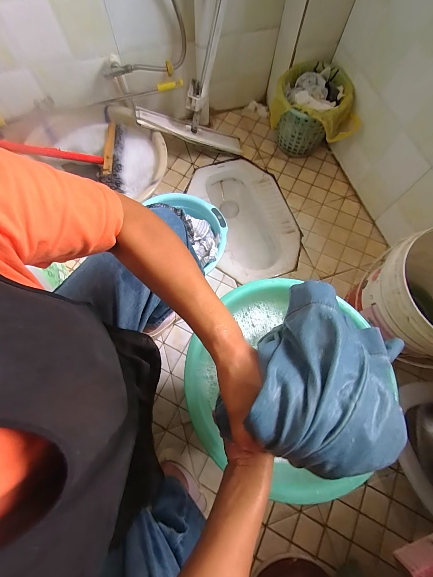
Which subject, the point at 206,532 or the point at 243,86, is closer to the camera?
the point at 206,532

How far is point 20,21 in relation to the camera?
732mm

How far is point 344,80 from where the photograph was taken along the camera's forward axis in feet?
2.97

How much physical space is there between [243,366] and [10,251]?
215mm

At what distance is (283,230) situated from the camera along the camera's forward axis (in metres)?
1.01

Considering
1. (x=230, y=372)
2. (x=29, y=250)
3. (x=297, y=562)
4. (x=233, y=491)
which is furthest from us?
(x=297, y=562)

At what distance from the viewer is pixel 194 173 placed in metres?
1.02

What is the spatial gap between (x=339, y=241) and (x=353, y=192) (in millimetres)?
257

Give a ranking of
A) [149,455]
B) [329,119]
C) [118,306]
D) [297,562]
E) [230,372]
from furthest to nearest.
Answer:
[329,119]
[297,562]
[149,455]
[118,306]
[230,372]

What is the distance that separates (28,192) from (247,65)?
116.1 centimetres

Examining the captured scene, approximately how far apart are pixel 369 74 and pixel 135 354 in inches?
45.79

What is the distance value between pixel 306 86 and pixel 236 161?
1.232ft

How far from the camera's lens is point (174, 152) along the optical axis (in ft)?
3.31

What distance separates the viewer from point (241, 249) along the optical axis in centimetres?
104.4

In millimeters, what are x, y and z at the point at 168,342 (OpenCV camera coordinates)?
(-160, 179, 813)

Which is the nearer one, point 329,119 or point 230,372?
point 230,372

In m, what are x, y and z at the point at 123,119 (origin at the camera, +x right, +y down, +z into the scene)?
(-0.374, -0.676, 0.985)

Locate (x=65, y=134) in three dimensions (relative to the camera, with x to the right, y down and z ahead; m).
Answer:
(-0.603, -0.615, 0.985)

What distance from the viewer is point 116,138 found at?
3.045 ft

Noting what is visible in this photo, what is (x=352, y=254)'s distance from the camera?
3.101 ft

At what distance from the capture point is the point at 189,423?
743mm

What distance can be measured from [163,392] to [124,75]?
1.06m

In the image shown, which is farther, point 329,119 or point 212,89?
point 212,89
